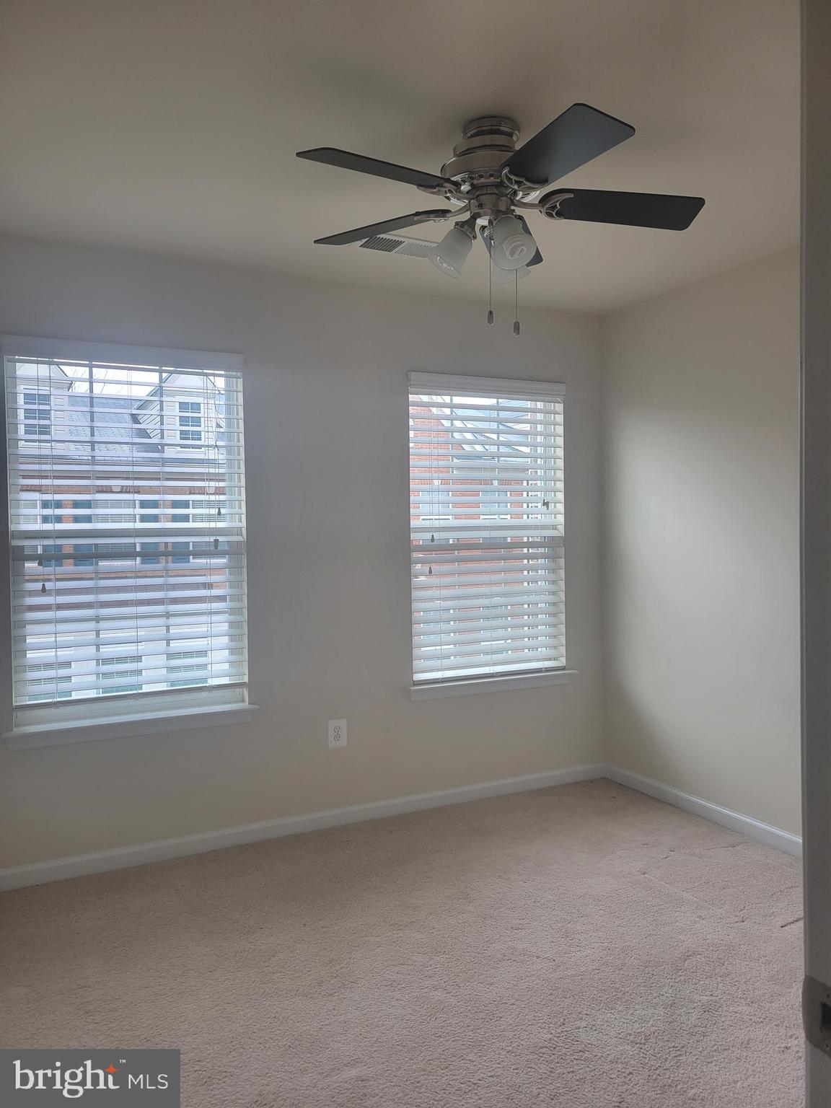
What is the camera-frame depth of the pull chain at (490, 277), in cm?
221.2
